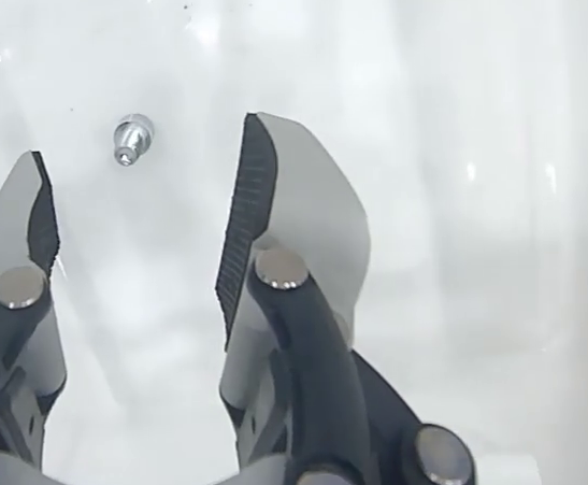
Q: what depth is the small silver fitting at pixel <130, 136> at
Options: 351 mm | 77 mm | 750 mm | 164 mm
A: 164 mm
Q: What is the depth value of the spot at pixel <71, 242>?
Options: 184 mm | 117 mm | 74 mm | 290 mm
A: 184 mm
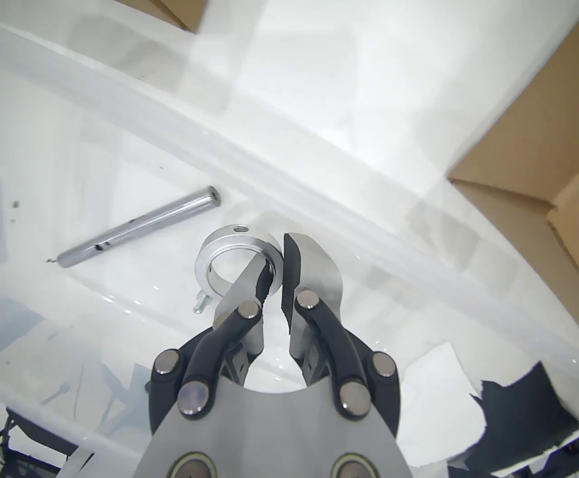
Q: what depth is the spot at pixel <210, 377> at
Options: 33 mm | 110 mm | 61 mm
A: 61 mm
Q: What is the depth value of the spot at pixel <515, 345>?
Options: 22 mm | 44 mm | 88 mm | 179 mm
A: 179 mm
